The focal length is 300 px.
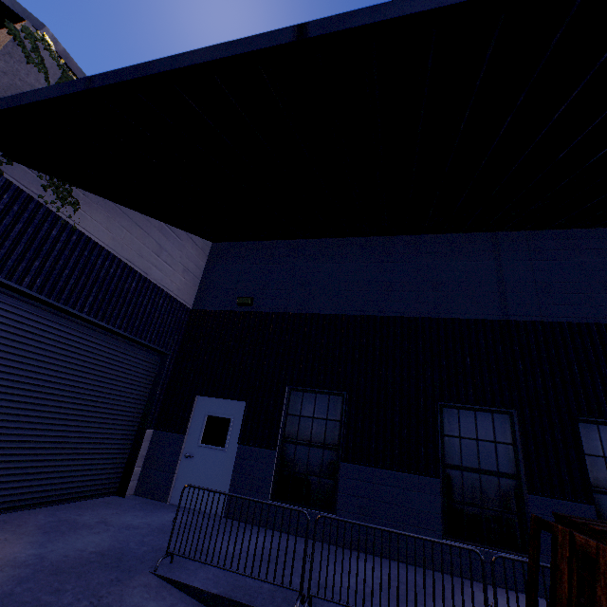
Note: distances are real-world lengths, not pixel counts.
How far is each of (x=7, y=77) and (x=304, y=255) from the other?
22.3 feet

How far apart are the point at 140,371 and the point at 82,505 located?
2.91 meters

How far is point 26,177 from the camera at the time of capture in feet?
16.9

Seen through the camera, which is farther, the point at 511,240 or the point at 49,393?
the point at 511,240

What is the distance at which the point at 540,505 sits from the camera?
5547 mm

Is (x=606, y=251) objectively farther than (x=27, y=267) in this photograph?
Yes

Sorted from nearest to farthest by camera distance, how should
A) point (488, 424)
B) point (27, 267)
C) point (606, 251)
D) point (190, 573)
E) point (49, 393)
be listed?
point (190, 573) → point (27, 267) → point (49, 393) → point (488, 424) → point (606, 251)

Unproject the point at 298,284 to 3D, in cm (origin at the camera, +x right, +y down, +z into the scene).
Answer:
(-15, -57, 887)

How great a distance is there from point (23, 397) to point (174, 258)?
183 inches

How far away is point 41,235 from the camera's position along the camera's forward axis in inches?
213

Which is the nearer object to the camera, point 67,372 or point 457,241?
point 67,372

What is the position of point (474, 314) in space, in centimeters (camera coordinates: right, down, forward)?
(410, 26, 726)

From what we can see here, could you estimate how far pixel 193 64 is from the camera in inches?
117

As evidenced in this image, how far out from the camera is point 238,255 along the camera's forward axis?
991 cm

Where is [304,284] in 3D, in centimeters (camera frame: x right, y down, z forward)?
(4, -56, 881)

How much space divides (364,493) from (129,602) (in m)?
4.38

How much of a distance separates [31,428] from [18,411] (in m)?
0.43

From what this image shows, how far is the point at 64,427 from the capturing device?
605 cm

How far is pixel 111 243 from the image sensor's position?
22.1 feet

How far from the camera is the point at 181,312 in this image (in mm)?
9023

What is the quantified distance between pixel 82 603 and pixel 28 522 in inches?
113

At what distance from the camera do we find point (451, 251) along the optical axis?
26.6 feet

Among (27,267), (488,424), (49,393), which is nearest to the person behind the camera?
(27,267)
